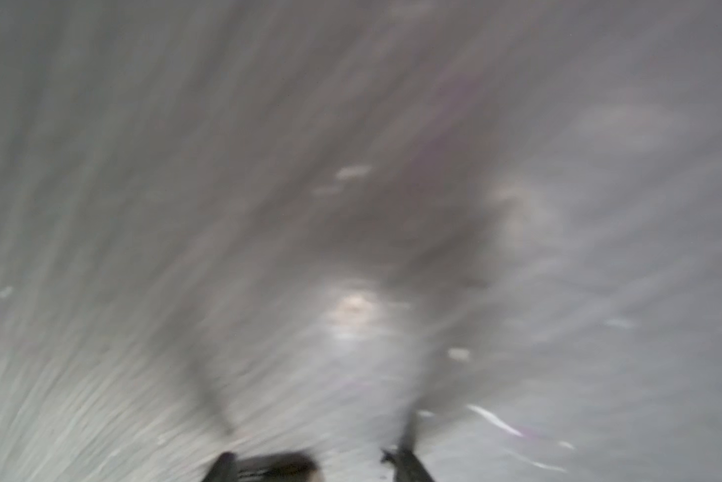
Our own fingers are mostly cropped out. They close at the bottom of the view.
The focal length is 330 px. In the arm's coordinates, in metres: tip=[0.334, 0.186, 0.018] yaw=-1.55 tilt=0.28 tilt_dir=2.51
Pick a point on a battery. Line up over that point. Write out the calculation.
Battery: pixel (276, 480)
Spot straight below the gripper: (317, 449)
Gap right in the picture ≈ -0.012 m
Gap up in the picture ≈ -0.019 m
Picture right, in the arm's axes = (cos(yaw), sin(yaw)) = (cos(-1.55), sin(-1.55)) = (0.021, -1.000)
Picture up, in the arm's axes = (-sin(yaw), cos(yaw)) = (1.000, 0.021)
Move = gap right × picture right + gap up × picture up = -0.012 × (0.021, -1.000) + (-0.019) × (1.000, 0.021) = (-0.019, 0.012) m
New position = tip + move = (0.334, 0.186) + (-0.019, 0.012) = (0.315, 0.198) m
Distance to move = √((-0.019)² + 0.012²) = 0.022 m
Lined up before the move (within 0.02 m)? 0.022 ≥ 0.02, so no
